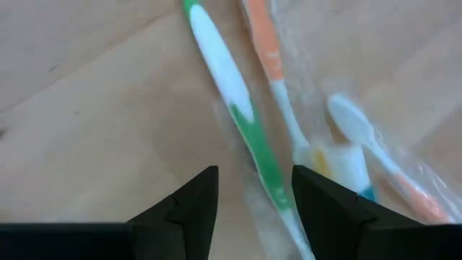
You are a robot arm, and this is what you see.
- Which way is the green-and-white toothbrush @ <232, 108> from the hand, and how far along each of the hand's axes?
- Left by 0.4in, up by 1.0in, forward by 0.9in.
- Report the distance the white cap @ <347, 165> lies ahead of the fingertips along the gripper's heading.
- 0.9in.
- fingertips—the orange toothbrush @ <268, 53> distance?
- 2.5in.
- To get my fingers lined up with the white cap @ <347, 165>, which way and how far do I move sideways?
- Right by 2.2in.
